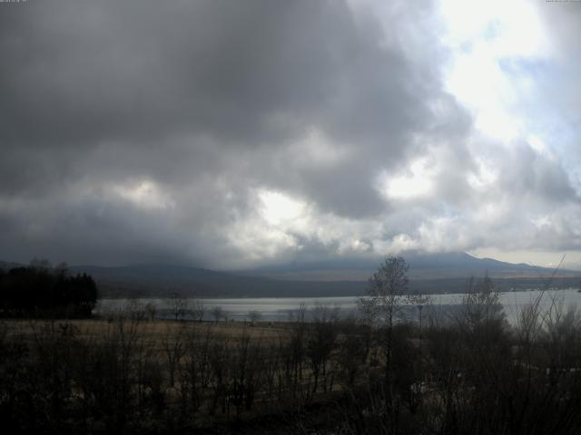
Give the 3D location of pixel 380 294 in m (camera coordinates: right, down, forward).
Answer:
(9.24, 7.94, 51.09)

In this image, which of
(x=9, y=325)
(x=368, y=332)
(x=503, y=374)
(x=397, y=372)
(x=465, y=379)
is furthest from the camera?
(x=368, y=332)

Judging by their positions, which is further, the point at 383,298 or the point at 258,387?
the point at 383,298

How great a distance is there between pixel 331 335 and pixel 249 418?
51.5ft

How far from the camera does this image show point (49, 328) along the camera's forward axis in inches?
1048

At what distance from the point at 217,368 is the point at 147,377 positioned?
5.35m

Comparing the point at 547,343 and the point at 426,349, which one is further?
the point at 426,349

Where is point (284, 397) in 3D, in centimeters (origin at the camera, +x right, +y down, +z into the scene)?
(-37, 1138, 3153)

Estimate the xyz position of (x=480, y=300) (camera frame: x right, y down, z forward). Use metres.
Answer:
(13.13, 5.73, 34.47)

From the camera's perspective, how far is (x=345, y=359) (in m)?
41.6

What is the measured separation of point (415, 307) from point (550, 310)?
4879cm

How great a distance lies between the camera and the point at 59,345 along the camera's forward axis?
25.5m

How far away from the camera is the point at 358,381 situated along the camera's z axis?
35.0 meters

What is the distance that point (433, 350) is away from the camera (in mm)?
20344

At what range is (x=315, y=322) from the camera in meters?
46.9

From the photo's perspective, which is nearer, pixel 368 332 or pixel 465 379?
pixel 465 379

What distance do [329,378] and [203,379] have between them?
16.9 m

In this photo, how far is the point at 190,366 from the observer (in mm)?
32031

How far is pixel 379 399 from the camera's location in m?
7.84

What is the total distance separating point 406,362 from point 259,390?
9730 millimetres

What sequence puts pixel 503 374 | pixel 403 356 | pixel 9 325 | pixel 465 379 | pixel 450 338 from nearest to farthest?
1. pixel 503 374
2. pixel 465 379
3. pixel 450 338
4. pixel 9 325
5. pixel 403 356

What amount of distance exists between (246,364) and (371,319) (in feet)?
65.5

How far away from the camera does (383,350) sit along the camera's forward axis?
147 feet
